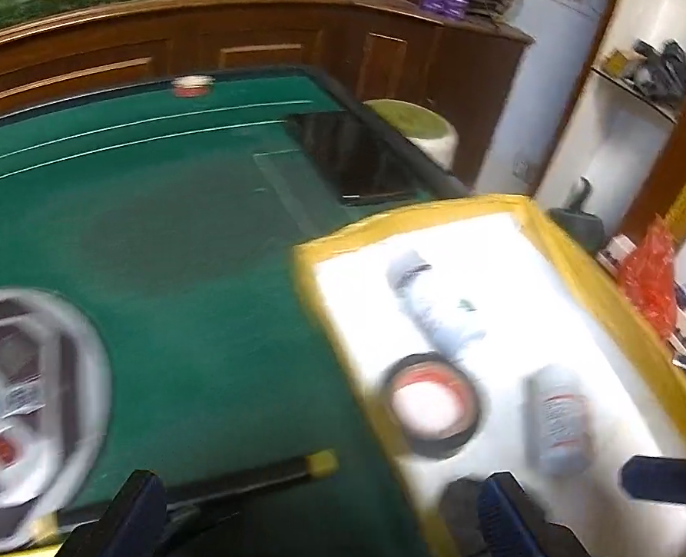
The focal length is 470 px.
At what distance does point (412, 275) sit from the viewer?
294 mm

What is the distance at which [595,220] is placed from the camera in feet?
4.121

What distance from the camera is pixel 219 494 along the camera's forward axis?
197mm

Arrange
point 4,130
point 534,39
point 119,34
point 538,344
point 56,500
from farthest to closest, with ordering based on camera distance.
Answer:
point 534,39 → point 119,34 → point 4,130 → point 538,344 → point 56,500

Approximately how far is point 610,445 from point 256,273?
10.28 inches

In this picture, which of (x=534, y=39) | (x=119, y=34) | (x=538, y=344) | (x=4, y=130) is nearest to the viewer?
(x=538, y=344)

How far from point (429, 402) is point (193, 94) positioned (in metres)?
0.449

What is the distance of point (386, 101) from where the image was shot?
4.128 ft

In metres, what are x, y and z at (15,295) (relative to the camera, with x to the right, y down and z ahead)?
(-0.226, 0.004, 0.271)

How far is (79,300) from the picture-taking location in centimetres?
27.9

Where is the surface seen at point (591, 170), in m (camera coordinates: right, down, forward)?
(0.741, -0.346, 1.253)

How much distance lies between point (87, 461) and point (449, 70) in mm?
1422

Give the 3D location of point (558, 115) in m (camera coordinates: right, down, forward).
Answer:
(0.701, -0.553, 1.375)

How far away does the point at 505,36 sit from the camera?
130.1 centimetres

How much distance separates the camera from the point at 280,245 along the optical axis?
34.6cm

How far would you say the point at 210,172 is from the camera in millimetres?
403

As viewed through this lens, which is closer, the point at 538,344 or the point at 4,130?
the point at 538,344

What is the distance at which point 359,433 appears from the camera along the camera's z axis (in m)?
0.247

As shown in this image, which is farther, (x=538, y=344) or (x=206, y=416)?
(x=538, y=344)

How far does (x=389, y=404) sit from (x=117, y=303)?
184 millimetres

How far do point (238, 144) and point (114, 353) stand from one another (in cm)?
26.1

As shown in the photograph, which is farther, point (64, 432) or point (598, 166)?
point (598, 166)

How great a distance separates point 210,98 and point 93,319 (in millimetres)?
343
